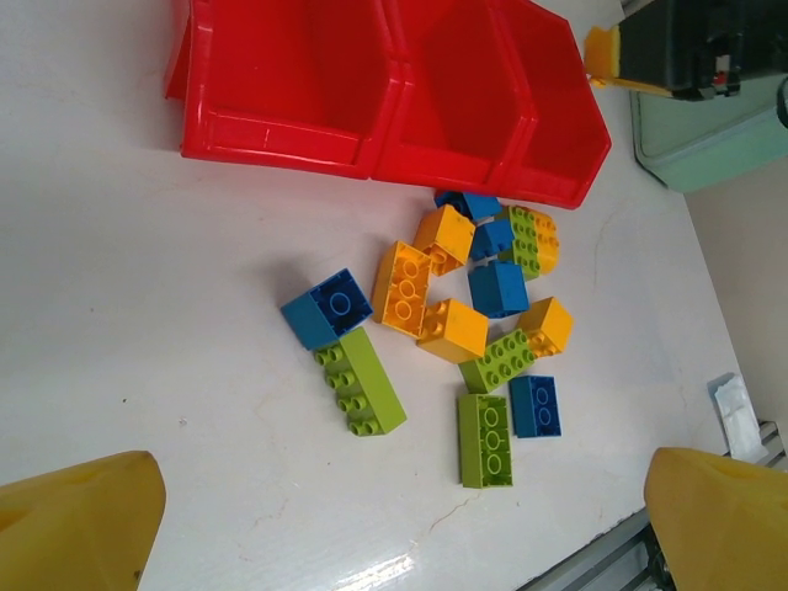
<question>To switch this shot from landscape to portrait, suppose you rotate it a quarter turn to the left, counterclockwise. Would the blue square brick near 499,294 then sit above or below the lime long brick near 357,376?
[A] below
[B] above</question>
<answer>[B]</answer>
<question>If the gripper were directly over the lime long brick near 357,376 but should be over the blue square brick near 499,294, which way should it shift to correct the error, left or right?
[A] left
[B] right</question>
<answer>[B]</answer>
